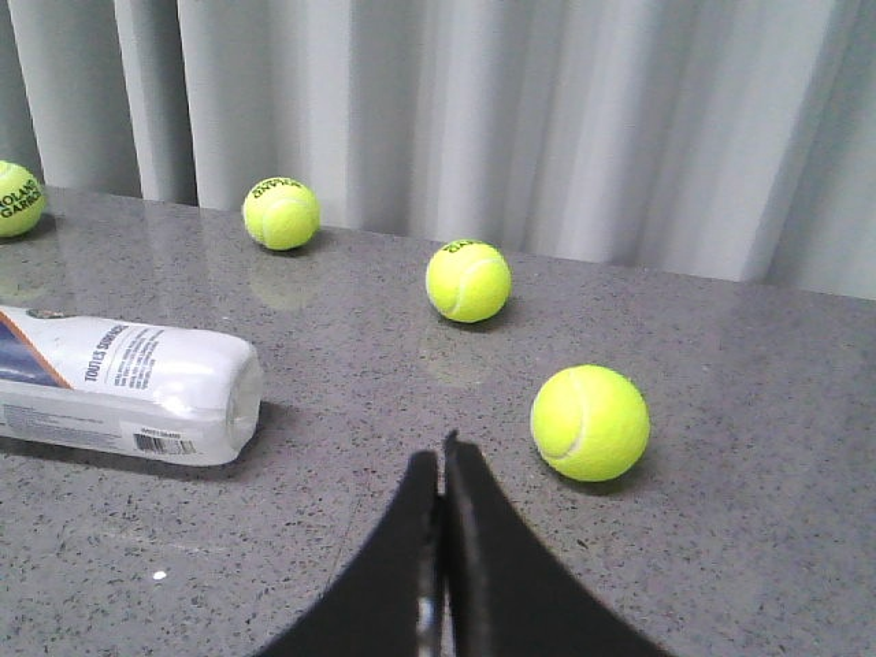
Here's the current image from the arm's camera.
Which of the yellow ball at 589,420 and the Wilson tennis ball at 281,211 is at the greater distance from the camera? Wilson tennis ball
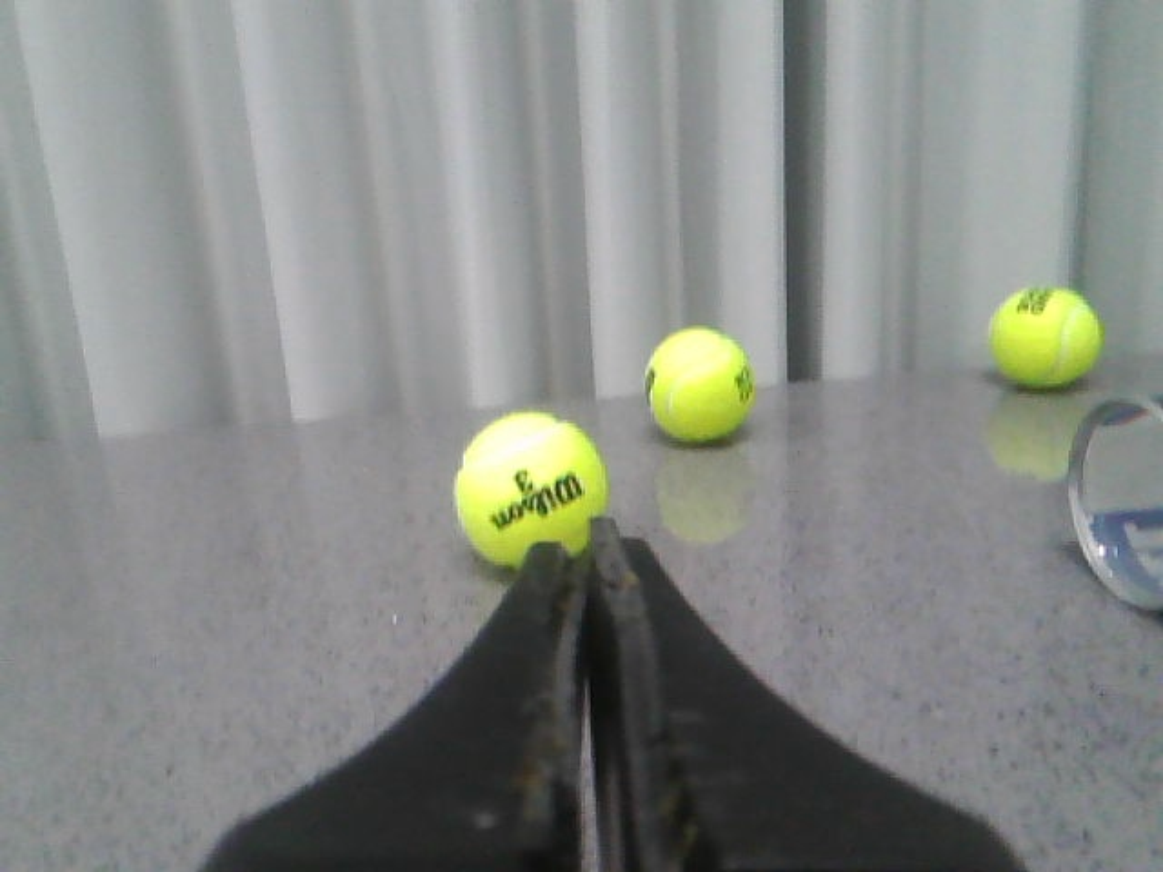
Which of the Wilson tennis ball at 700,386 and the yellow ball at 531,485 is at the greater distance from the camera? Wilson tennis ball
